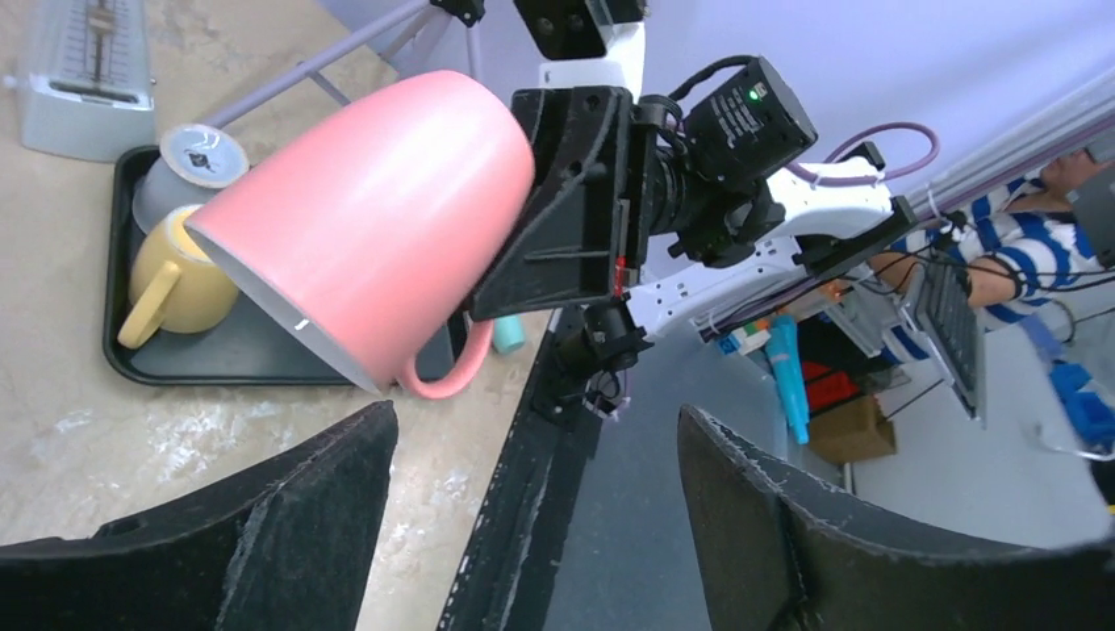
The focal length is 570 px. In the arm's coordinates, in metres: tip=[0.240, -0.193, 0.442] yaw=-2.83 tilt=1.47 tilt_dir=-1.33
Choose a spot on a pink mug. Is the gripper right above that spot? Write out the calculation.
Pink mug: pixel (354, 235)
Going straight down, the gripper lands at: (219, 608)
Error right in the picture ≈ -0.051 m (as if seen from straight overhead; perspective puts the point's pixel right of the landing spot)
Error up in the picture ≈ 0.052 m
Picture right, in the arm's axes = (cos(yaw), sin(yaw)) = (cos(-2.83), sin(-2.83)) = (-0.952, -0.307)
Picture up, in the arm's axes = (-sin(yaw), cos(yaw)) = (0.307, -0.952)
Move = error right · picture right + error up · picture up = -0.051 · (-0.952, -0.307) + 0.052 · (0.307, -0.952) = (0.065, -0.034) m
New position = tip + move = (0.240, -0.193) + (0.065, -0.034) = (0.305, -0.227) m
Distance to move = √(0.065² + (-0.034)²) = 0.073 m
Lined up (within 0.02 m)? 0.073 ≥ 0.02, so no
